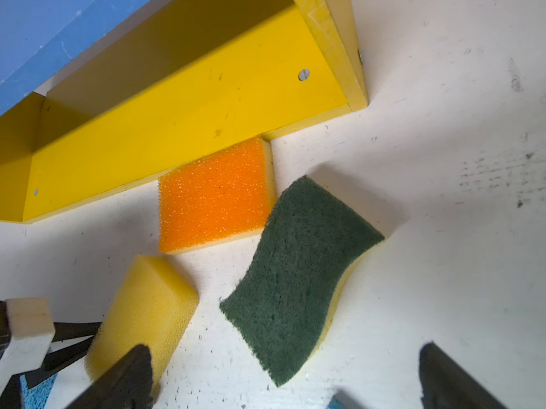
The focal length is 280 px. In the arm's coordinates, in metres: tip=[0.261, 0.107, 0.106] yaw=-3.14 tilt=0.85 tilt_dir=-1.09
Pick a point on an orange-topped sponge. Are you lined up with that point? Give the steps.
Orange-topped sponge: at (212, 194)
Where the gripper would land, going straight down: (357, 323)
Offset right in the image ≈ -0.110 m
Offset up in the image ≈ 0.088 m
Image right, in the arm's axes = (cos(yaw), sin(yaw)) = (cos(-3.14), sin(-3.14)) = (-1.000, -0.002)
Image up, in the arm's axes = (-sin(yaw), cos(yaw)) = (0.002, -1.000)
Move = offset right × image right + offset up × image up = -0.110 × (-1.000, -0.002) + 0.088 × (0.002, -1.000) = (0.110, -0.088) m
New position = tip + move = (0.261, 0.107) + (0.110, -0.088) = (0.371, 0.019) m
Length of the move = √(0.110² + (-0.088)²) = 0.141 m
Lined up (within 0.02 m)? 0.141 ≥ 0.02, so no
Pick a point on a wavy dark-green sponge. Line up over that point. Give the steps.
Wavy dark-green sponge: at (298, 276)
Where the gripper would land, going straight down: (357, 323)
Offset right in the image ≈ -0.030 m
Offset up in the image ≈ 0.027 m
Image right, in the arm's axes = (cos(yaw), sin(yaw)) = (cos(-3.14), sin(-3.14)) = (-1.000, -0.002)
Image up, in the arm's axes = (-sin(yaw), cos(yaw)) = (0.002, -1.000)
Move = offset right × image right + offset up × image up = -0.030 × (-1.000, -0.002) + 0.027 × (0.002, -1.000) = (0.030, -0.027) m
New position = tip + move = (0.261, 0.107) + (0.030, -0.027) = (0.291, 0.080) m
Length of the move = √(0.030² + (-0.027)²) = 0.040 m
Lined up already (within 0.02 m)? 0.040 ≥ 0.02, so no
